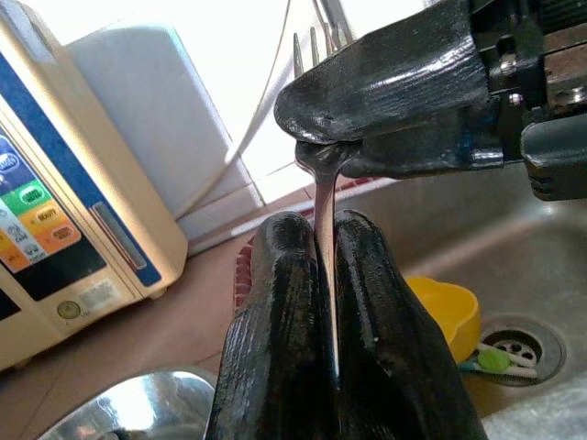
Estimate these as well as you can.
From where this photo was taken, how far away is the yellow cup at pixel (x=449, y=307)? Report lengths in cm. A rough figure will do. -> It's 36cm away.
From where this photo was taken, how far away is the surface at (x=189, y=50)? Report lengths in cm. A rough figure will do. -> It's 44cm away.
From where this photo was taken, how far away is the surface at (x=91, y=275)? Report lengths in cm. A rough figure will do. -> It's 33cm away.
